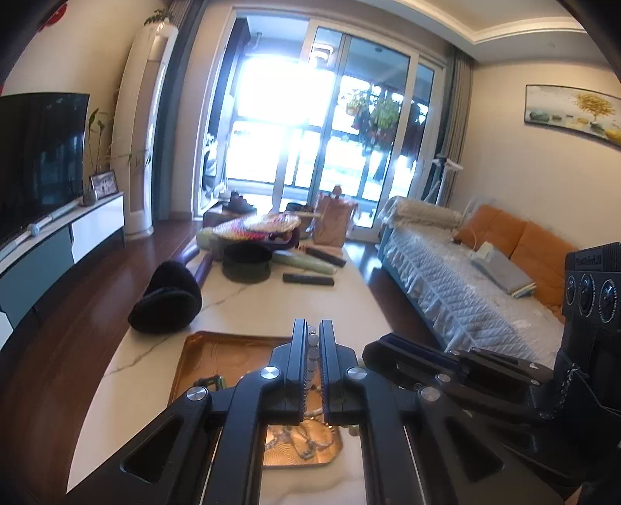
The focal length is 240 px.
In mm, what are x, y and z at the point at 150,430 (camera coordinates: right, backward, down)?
(-49, -46, 51)

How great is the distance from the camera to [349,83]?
1800 mm

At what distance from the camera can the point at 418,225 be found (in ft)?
5.43

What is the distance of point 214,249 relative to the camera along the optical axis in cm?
66.5

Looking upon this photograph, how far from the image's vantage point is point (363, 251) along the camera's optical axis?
2.14 meters

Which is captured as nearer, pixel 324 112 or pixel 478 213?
pixel 478 213

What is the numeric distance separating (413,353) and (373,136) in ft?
7.94

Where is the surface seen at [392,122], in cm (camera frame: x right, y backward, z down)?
(80.8, -199.2, -140.7)

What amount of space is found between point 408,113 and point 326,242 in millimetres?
1917

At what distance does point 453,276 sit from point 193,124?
7.251 feet

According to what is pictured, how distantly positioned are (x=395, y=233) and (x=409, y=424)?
66.91 inches

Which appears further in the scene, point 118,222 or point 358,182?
point 358,182

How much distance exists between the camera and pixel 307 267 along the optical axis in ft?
2.43

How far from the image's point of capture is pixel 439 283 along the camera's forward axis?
1112 millimetres

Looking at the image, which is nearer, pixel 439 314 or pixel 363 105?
pixel 439 314

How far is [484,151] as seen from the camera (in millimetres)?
1566

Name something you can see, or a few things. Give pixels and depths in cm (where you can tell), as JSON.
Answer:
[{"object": "dark round box", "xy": [247, 262], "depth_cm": 61.8}, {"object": "TV cabinet", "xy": [58, 241]}, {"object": "white marble table", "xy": [248, 307], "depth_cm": 53.4}, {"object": "copper tray", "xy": [217, 350], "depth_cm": 39.9}, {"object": "covered sofa", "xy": [458, 288], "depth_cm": 96.9}, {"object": "white bead strand", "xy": [313, 352]}]

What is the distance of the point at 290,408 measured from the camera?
0.07 m
